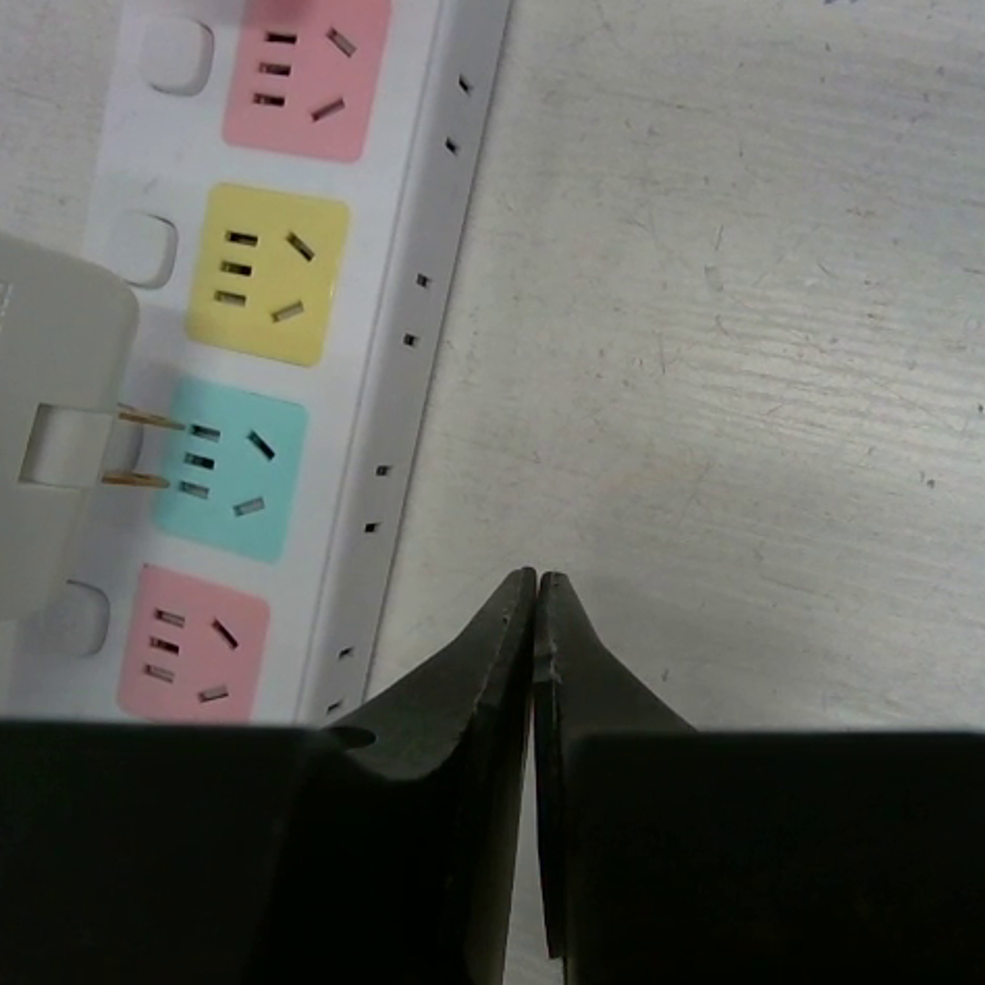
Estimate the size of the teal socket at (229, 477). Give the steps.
True size ~ 3.5 cm
Endpoints: (215, 548), (246, 391)
Size in pixels = sqrt((246 - 215)**2 + (548 - 391)**2) = 160 px
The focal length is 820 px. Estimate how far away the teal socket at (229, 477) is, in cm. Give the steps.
Distance from the camera = focal length * true size / size in pixels = 820 * 3.5 / 160 = 17.9 cm
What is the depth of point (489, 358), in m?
0.19
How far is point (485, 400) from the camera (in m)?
0.19
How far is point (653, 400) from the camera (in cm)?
18.1
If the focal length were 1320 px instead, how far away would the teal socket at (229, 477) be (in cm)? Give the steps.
Distance from the camera = focal length * true size / size in pixels = 1320 * 3.5 / 160 = 28.9 cm
